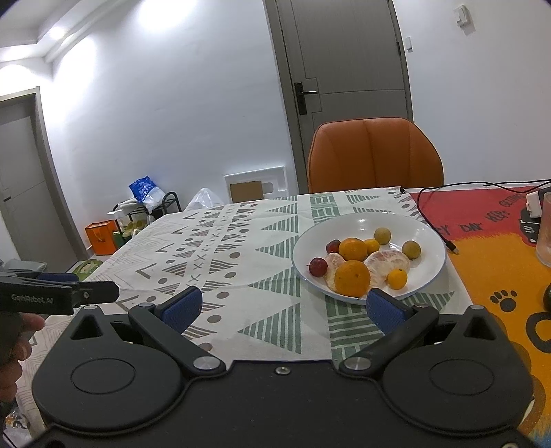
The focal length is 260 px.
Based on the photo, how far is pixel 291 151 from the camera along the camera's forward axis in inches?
70.59

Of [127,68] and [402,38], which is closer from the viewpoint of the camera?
[402,38]

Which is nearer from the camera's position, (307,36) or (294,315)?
(294,315)

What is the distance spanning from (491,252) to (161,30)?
2353 mm

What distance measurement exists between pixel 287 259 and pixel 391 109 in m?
1.64

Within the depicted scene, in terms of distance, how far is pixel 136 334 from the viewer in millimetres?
76

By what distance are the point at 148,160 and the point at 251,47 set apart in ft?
4.10

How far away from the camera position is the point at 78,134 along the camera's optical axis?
6.134ft

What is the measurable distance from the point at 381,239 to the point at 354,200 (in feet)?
0.68

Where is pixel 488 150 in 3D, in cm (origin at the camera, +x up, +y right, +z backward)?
(32.2, 85.6, -78.2)

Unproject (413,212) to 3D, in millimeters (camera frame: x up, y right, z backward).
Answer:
(30, 251, -451)

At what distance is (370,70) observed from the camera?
1.46 m

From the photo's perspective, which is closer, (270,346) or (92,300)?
(92,300)

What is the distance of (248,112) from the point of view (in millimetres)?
1702

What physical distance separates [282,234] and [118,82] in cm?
224.2

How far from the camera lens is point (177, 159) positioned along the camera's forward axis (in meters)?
1.91

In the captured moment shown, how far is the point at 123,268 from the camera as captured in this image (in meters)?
0.46

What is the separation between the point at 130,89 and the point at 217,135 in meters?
0.94

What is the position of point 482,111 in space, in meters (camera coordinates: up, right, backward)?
(0.483, 0.829, -0.741)

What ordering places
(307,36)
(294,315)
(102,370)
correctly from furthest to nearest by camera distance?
(307,36) > (294,315) > (102,370)

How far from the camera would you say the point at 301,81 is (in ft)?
5.12

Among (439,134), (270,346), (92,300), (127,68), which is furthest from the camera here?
(127,68)

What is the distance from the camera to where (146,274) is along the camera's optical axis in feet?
1.39
